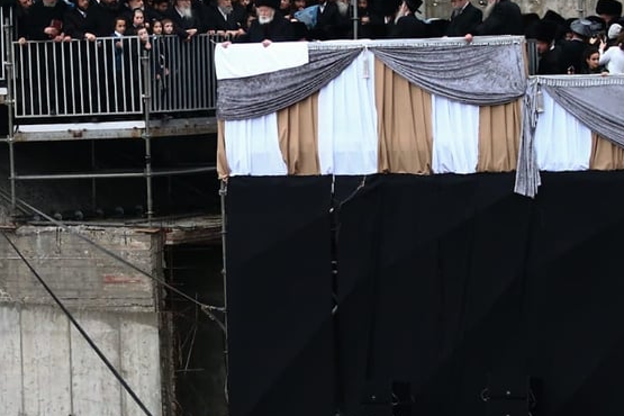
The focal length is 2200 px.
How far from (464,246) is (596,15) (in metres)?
4.27

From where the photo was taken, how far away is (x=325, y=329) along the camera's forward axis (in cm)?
2056

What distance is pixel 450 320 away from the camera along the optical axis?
2036 cm

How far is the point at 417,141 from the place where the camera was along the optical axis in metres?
20.6

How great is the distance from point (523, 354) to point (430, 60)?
2851 millimetres

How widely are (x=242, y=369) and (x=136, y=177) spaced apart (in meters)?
4.05

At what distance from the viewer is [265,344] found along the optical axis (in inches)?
815

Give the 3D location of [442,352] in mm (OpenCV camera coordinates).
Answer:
(1201, 1332, 20337)

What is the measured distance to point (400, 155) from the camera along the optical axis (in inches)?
812

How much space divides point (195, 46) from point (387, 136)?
2898mm

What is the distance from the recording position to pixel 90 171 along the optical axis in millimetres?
24420

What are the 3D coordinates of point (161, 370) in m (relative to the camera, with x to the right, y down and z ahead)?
(-1.51, 1.63, 22.05)

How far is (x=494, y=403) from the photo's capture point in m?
19.6

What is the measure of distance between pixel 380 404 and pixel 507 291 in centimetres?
163

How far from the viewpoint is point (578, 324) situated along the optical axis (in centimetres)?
2011

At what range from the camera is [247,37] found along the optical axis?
70.5 ft

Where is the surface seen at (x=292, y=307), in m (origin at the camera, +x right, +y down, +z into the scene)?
(-0.18, 0.93, 20.67)

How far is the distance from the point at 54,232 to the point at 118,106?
1445 mm
